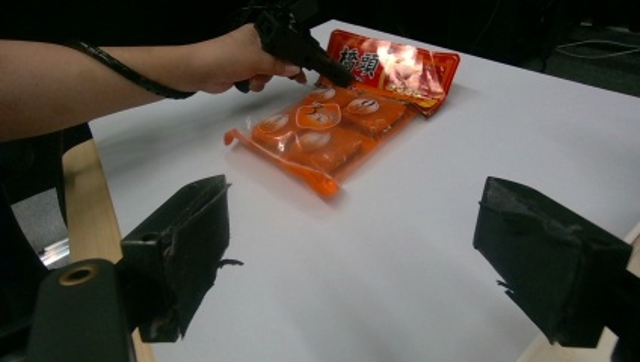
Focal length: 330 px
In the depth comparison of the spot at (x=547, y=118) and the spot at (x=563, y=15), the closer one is the spot at (x=547, y=118).
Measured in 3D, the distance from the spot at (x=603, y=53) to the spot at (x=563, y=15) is 35.0 centimeters.
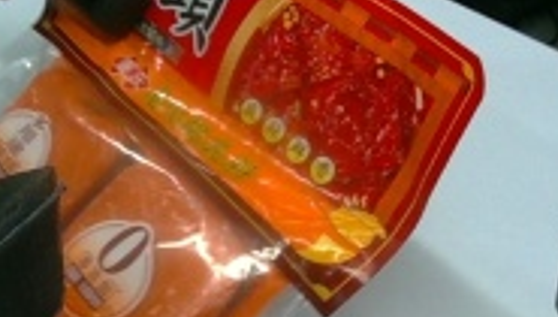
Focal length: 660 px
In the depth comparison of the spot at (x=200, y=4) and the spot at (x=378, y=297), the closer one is the spot at (x=200, y=4).
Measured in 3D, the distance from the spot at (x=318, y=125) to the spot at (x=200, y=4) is 6.3 centimeters.
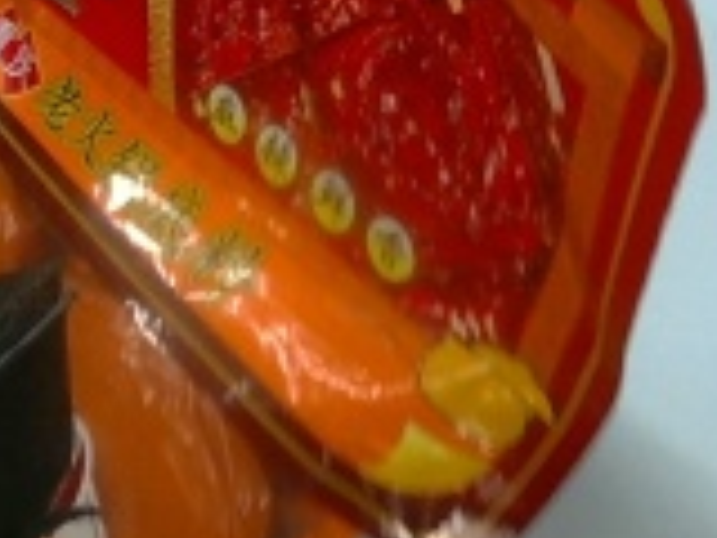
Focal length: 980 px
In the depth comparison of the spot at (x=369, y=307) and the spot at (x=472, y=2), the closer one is the spot at (x=472, y=2).
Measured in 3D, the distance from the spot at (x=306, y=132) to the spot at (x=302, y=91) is 0.6 centimeters.
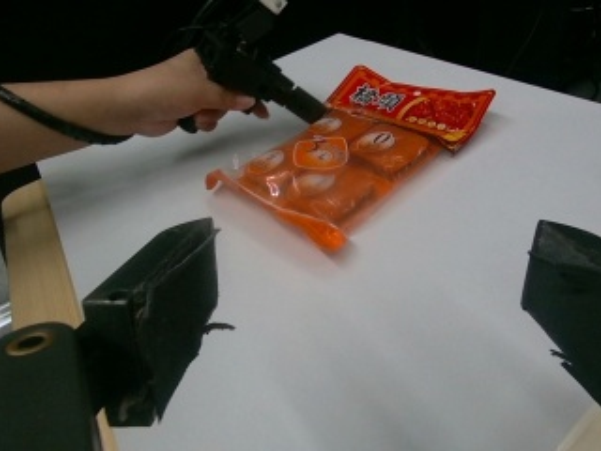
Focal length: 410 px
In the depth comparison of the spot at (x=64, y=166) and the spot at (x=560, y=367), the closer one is the spot at (x=560, y=367).
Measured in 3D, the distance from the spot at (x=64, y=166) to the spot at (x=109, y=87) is 18.7 centimeters.
